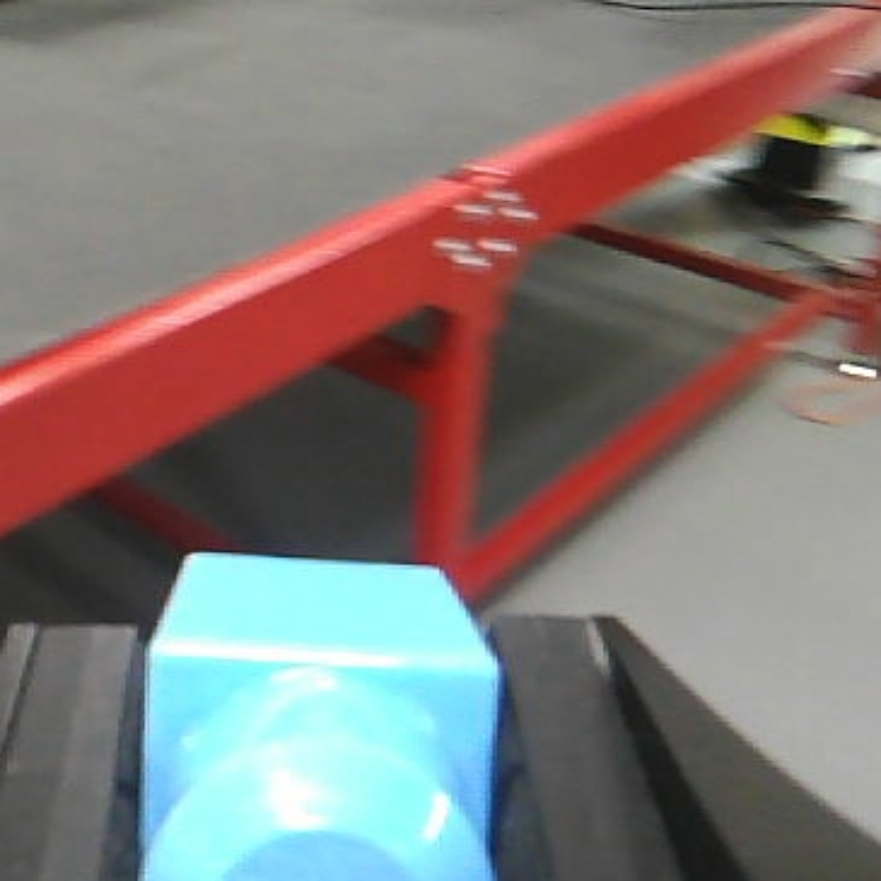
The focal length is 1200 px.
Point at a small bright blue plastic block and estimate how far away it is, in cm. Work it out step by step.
Location: (322, 691)
Opposite edges: (143, 763), (490, 780)
Size in pixels = √((490 − 143)² + (780 − 763)²) = 347 px
Real size ≈ 3.0 cm
Distance = focal length × real size ÷ size in pixels = 1200 × 3.0 ÷ 347 = 10.4 cm
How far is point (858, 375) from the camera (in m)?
2.342
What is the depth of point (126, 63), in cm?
140.8
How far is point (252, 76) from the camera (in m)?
1.346
